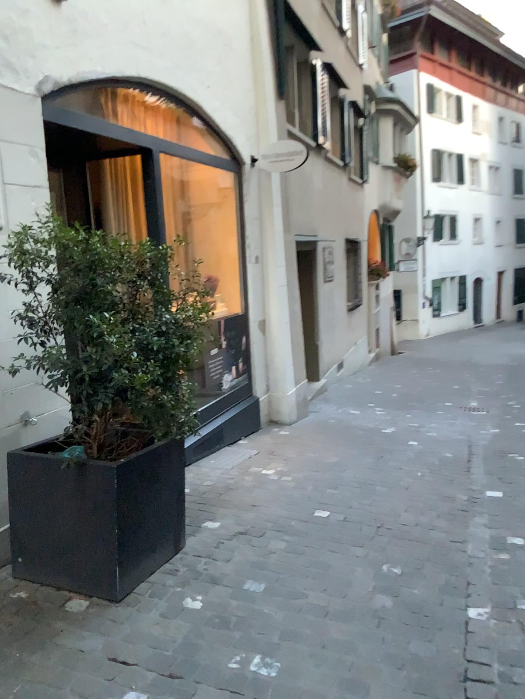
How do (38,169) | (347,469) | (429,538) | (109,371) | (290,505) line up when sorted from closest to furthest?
1. (109,371)
2. (38,169)
3. (429,538)
4. (290,505)
5. (347,469)

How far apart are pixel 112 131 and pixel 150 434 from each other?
1.97 meters

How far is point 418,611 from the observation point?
2.45 metres

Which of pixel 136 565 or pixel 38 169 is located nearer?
pixel 136 565

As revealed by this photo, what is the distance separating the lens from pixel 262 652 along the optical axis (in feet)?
7.09

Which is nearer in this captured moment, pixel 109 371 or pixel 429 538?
pixel 109 371

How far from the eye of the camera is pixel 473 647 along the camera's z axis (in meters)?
2.22

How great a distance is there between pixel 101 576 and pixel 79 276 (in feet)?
4.34

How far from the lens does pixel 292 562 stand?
2879 millimetres

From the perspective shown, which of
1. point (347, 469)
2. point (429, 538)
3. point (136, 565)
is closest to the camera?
point (136, 565)

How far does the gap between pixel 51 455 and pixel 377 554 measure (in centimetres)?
169

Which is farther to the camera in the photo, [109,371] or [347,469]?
[347,469]

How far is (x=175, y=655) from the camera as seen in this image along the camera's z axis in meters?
2.14

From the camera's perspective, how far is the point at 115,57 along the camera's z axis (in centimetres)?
358

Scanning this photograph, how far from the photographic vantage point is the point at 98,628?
2307 mm

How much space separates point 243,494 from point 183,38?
3.37m

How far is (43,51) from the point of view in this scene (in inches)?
119

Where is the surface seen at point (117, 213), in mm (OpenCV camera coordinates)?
(-1153, -1035, 4652)

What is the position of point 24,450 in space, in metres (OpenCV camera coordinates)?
(-1.18, 0.54, 2.90)

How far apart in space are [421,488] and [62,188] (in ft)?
10.8

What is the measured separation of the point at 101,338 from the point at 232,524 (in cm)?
156

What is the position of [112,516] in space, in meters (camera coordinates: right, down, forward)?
(-0.65, 0.76, 2.52)

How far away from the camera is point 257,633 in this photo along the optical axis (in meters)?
2.28
